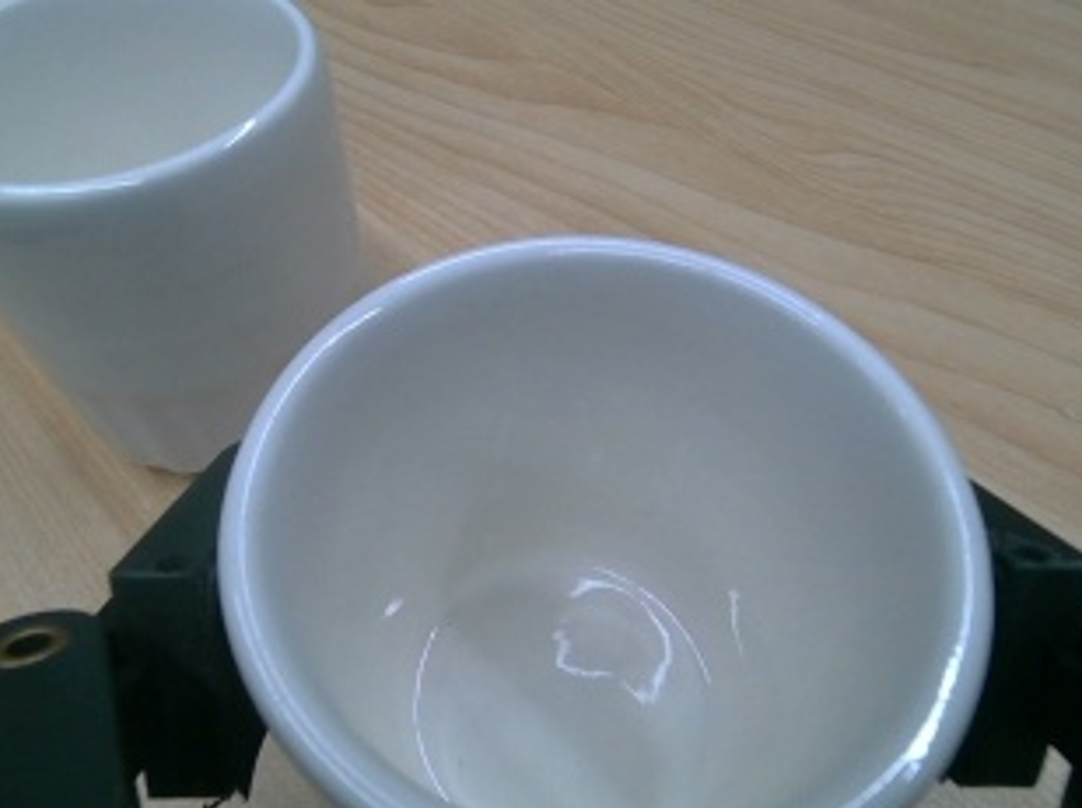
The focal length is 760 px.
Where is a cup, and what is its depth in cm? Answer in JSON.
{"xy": [600, 540], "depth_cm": 10.6}
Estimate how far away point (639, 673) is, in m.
0.099
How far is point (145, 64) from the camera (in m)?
0.131
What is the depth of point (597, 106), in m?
0.223
